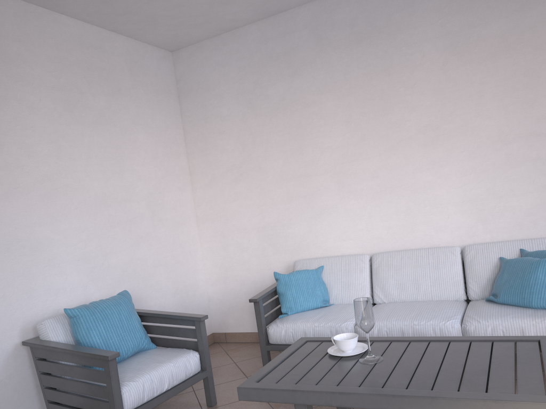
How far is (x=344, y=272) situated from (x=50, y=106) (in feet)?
8.20

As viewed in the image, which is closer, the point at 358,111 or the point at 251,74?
the point at 358,111

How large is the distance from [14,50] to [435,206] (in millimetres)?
3186

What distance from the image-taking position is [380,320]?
3.09 metres

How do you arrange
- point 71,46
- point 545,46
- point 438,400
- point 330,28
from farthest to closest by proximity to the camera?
point 330,28 → point 71,46 → point 545,46 → point 438,400

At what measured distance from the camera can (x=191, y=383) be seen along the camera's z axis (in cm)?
296

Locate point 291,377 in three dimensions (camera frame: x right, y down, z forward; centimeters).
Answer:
(8, 77, 211)

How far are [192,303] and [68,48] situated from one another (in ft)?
7.92

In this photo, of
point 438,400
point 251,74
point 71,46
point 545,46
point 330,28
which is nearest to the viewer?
point 438,400

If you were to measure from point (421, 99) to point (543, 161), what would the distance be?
0.96 m

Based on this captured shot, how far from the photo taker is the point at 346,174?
394 centimetres

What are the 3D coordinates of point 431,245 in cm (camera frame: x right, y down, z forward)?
(123, 32, 366)

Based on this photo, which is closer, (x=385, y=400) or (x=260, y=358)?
(x=385, y=400)

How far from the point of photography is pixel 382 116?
3.77m

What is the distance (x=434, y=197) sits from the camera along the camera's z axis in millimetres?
3630

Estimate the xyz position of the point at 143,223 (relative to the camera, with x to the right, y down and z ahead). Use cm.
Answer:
(-110, 16, 401)

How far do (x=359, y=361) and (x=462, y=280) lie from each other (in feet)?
4.85

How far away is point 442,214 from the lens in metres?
3.61

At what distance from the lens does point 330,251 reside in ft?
13.3

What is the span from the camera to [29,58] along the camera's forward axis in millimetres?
3247

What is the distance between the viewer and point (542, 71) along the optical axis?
3257 millimetres

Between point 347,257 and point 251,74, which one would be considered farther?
point 251,74

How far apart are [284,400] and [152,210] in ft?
8.31
